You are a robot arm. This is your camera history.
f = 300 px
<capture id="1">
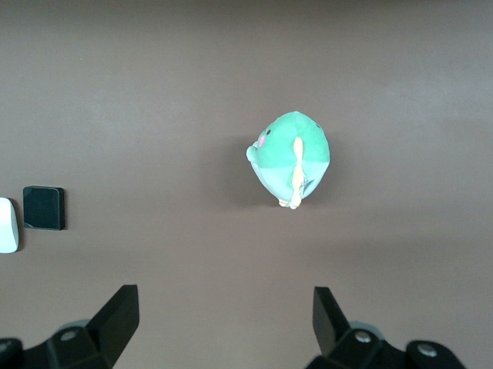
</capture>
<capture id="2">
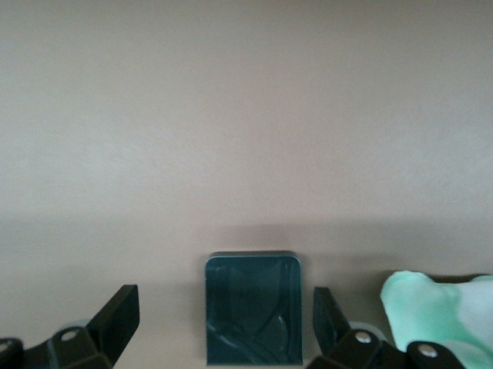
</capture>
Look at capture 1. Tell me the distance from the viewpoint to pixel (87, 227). around 59.5 centimetres
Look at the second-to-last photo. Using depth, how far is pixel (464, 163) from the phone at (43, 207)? around 81.8 centimetres
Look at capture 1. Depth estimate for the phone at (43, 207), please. around 57.8 centimetres
